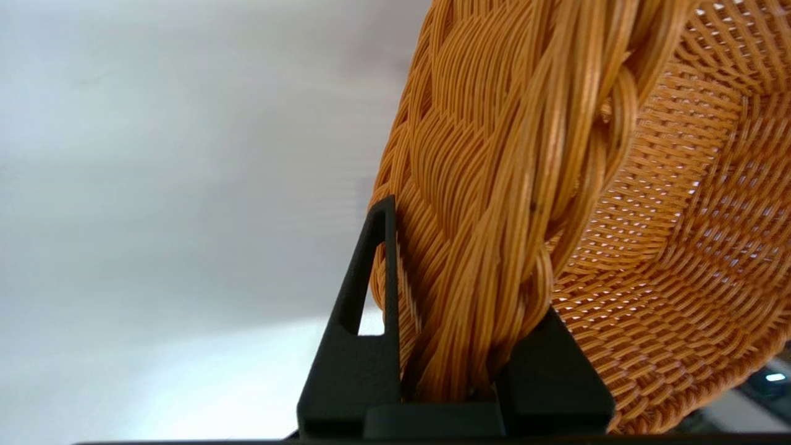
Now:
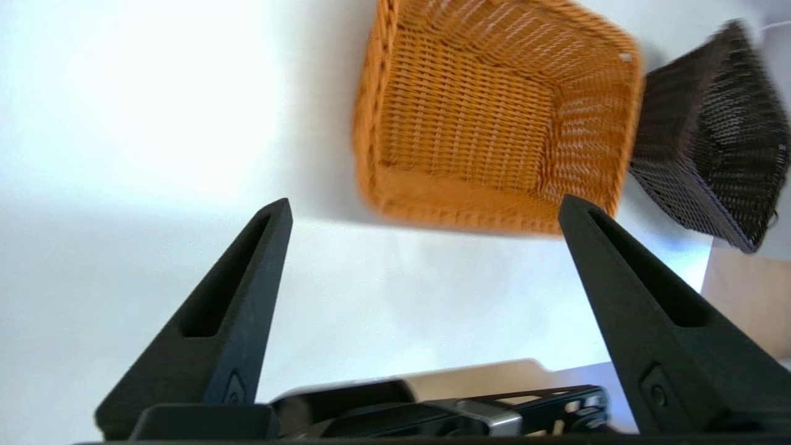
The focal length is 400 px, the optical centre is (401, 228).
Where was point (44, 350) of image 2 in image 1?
out of view
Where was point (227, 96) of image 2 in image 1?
[196, 59]
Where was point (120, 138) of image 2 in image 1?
[18, 157]
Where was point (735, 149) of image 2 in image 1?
out of view
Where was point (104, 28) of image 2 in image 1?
out of view
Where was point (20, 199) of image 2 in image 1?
out of view
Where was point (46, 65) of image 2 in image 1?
out of view
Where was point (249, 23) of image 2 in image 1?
out of view
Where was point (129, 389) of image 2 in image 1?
on the gripper
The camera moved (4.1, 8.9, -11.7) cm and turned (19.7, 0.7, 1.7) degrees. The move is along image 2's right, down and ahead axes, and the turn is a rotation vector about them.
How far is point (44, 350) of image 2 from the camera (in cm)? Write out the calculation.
Match in image 1: out of view, so can't triangulate
Estimated depth ≈ 26.6 cm
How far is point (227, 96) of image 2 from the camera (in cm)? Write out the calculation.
Match in image 1: (196, 59)
Lens distortion: small
Without the rotation = (196, 59) rotated by (-19.7, -0.7, -1.7) degrees = (203, 211)
Parallax in y = 211 − 96 = 115 px
Pixels from centre = 211 − 228 = -17 px
Depth = (focal length × move down − pixels from centre × move ahead) ÷ parallax = (400 × 8.9 − (-17) × (-11.7)) ÷ 115 = (3560 − 198.9) ÷ 115 = 3361.1 ÷ 115 = 29.2 cm
